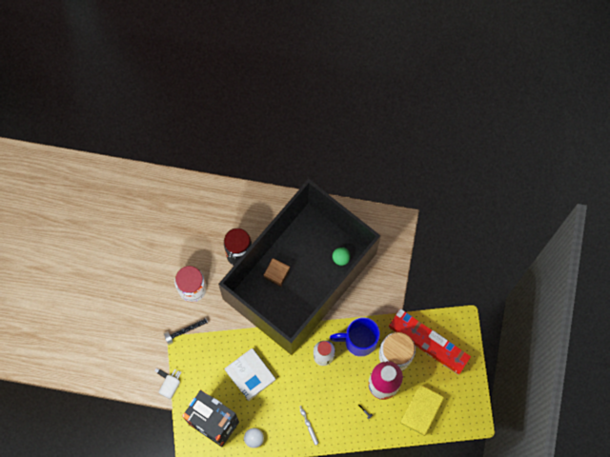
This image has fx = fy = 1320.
What depth would a depth sensor at the camera report for the sponge at (422,409)? A rough figure will do. Answer: Depth: 2.9 m.
From this vantage point, how far off is the jar at (397,349)? A rough figure will do. Answer: About 2.8 m.
Which is nearer to us in this shot, the point at (92,237) or the point at (605,155)? Answer: The point at (92,237), it seems.
Tell me how far into the scene the ball at (254,438) sits, measured from the camera. A rough figure will do. Answer: Roughly 2.8 m.
